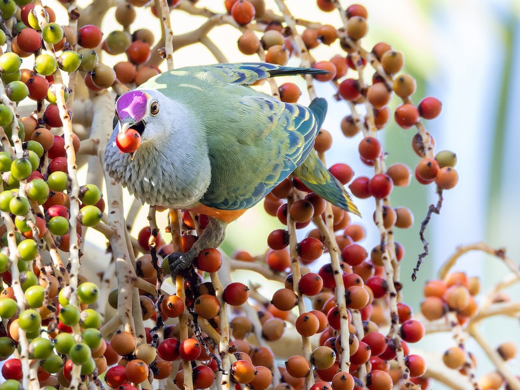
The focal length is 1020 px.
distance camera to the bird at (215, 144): 61.3cm.
